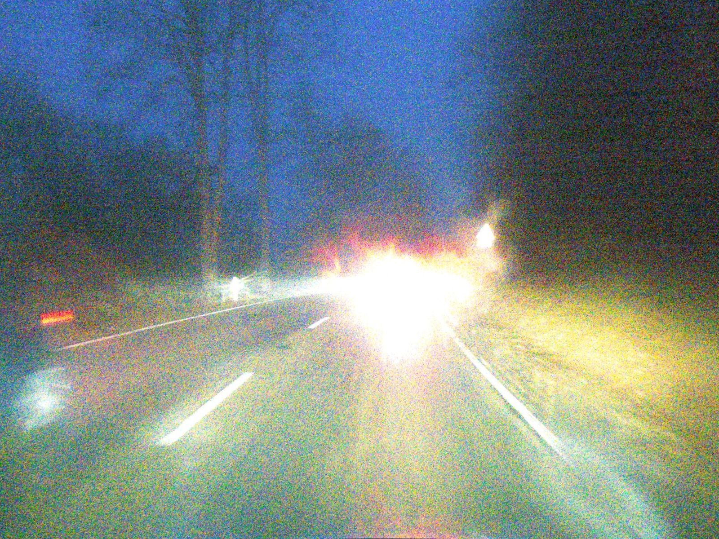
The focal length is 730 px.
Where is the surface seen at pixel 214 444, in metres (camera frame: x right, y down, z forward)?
(-1.28, 1.47, 6.49)

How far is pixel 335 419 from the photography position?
7.30 meters

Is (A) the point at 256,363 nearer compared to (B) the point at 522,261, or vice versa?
(A) the point at 256,363

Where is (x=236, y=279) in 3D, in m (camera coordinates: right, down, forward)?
(-4.73, 0.37, 28.05)

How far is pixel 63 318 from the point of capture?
6709mm

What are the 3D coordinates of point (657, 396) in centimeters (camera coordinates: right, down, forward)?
(328, 133, 789)

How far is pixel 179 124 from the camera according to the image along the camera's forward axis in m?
39.7

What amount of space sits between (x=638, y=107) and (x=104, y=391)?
15502mm

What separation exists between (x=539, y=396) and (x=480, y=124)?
26.7m

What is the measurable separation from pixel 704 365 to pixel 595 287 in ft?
23.9

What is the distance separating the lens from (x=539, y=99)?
76.3ft

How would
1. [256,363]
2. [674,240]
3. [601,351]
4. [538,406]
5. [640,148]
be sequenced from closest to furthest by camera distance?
[538,406], [601,351], [256,363], [674,240], [640,148]

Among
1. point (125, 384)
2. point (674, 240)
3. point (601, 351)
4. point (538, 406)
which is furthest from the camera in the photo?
point (674, 240)

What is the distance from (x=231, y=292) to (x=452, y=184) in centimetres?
1228

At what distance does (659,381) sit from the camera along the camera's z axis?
8.18 metres

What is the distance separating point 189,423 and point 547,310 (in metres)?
10.6

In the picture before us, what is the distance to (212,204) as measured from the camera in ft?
137

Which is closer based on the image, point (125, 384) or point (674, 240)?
point (125, 384)

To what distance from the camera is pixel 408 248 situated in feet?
84.4

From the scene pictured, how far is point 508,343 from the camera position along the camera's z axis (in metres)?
13.3

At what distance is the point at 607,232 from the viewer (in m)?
20.8

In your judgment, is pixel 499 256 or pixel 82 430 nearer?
pixel 82 430

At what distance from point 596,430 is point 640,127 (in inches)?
516
